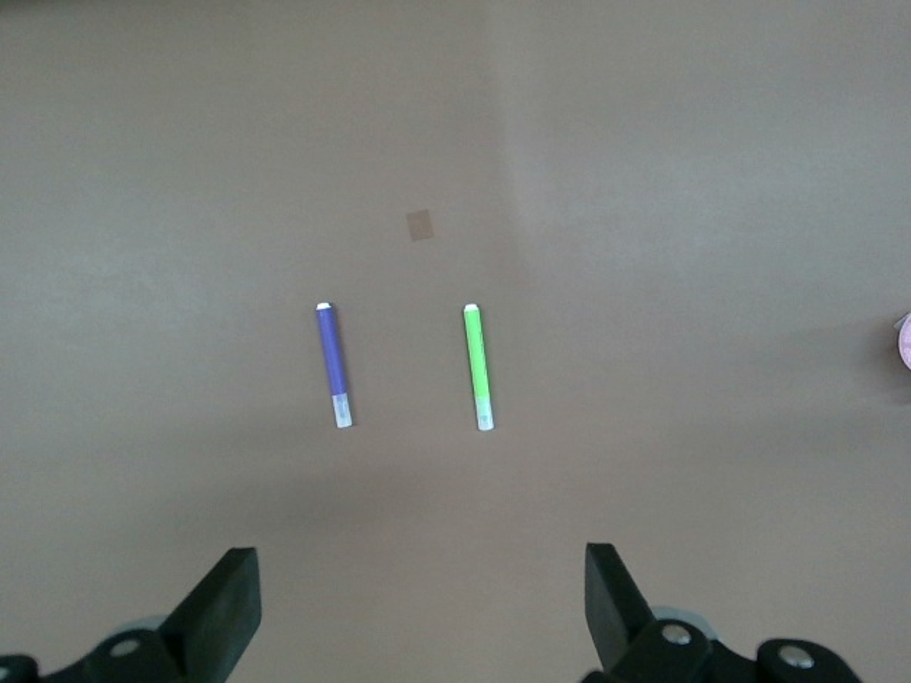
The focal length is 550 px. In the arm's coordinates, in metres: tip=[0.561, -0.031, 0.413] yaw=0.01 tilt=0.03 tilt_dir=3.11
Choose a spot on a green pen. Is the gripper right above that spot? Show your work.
Green pen: pixel (480, 366)
Going straight down, the gripper lands at: (463, 371)
Offset right in the image ~ 0.018 m
Offset up in the image ~ 0.006 m
Image right, in the arm's axes = (cos(yaw), sin(yaw)) = (cos(0.01), sin(0.01)) = (1.000, 0.010)
Image up, in the arm's axes = (-sin(yaw), cos(yaw)) = (-0.010, 1.000)
Move = offset right * image right + offset up * image up = 0.018 * (1.000, 0.010) + 0.006 * (-0.010, 1.000) = (0.018, 0.006) m
New position = tip + move = (0.561, -0.031) + (0.018, 0.006) = (0.579, -0.025) m
Length of the move = sqrt(0.018**2 + 0.006**2) = 0.019 m
Lined up (within 0.02 m)? 0.019 < 0.02, so yes
